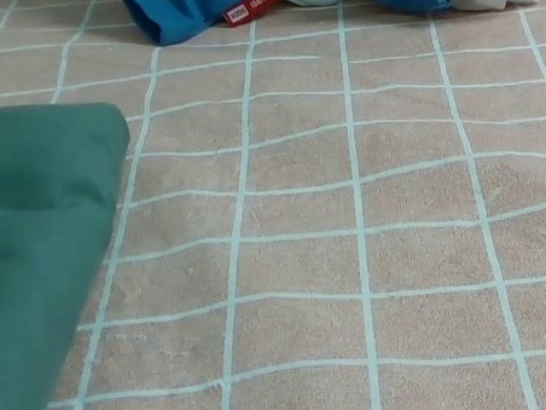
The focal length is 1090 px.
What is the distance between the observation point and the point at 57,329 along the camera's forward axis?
1.146ft

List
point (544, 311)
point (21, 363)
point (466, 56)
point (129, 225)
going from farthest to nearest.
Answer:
point (466, 56) → point (129, 225) → point (544, 311) → point (21, 363)

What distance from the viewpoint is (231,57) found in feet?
1.877

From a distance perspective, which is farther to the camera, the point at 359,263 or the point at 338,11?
the point at 338,11

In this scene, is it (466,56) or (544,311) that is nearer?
(544,311)

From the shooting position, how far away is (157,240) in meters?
0.432

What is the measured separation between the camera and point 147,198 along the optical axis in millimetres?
461

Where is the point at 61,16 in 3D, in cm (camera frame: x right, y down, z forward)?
(-12.0, -10.7, 64.9)

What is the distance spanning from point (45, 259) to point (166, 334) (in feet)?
0.158

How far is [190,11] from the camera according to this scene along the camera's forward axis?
0.599 meters

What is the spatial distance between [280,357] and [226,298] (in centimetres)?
4.1

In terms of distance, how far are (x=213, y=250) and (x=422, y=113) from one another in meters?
0.130

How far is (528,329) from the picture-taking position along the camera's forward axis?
14.07 inches

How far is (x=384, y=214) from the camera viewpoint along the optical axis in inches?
16.82

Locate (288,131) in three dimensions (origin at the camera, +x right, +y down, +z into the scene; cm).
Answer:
(0.7, -3.3, 49.7)

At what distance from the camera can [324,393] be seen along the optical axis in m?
0.344

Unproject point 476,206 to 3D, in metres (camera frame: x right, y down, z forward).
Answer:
(0.080, 0.000, 0.424)

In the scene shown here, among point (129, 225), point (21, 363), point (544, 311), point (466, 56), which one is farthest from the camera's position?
point (466, 56)

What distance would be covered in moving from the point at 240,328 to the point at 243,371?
23 millimetres

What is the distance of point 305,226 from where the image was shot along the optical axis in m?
0.428

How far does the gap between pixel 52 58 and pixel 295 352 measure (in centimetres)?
29.2

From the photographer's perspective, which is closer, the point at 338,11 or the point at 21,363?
the point at 21,363

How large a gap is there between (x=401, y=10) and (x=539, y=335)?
0.933 feet
